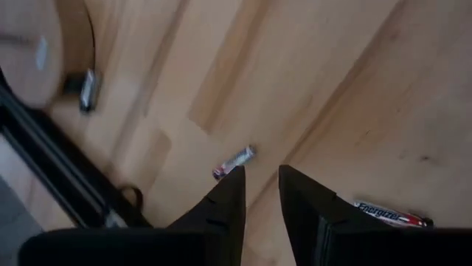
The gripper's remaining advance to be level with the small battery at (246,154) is 0.080m.
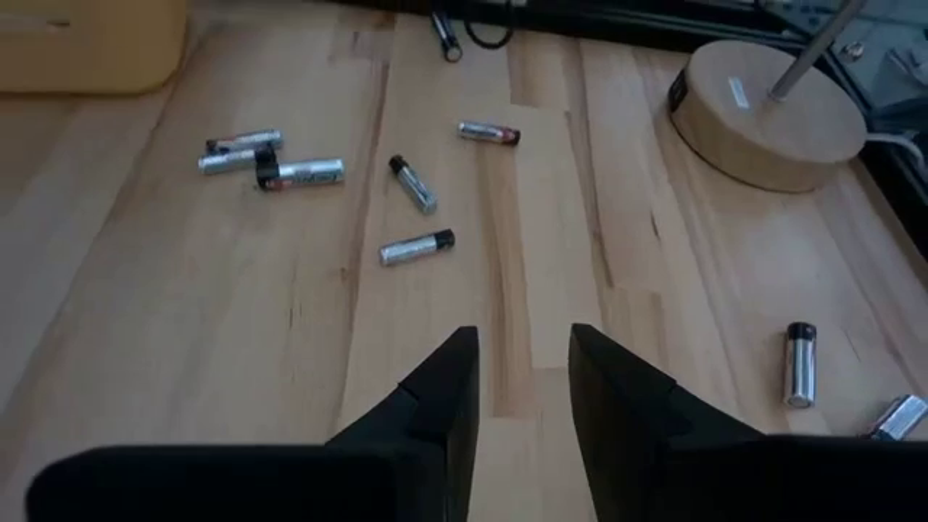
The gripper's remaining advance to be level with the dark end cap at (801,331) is 0.141m.
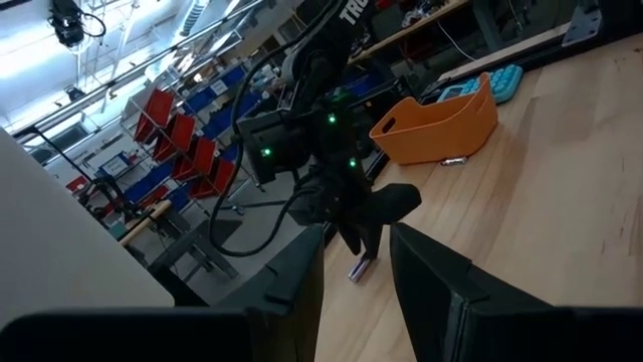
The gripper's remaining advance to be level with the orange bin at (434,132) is 0.409m.
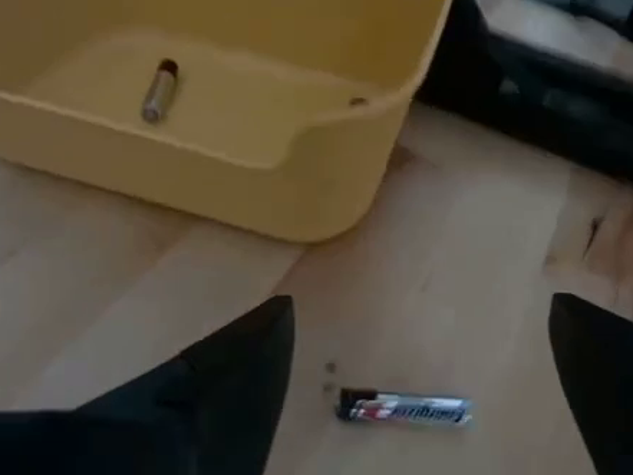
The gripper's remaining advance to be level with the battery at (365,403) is 0.029m.
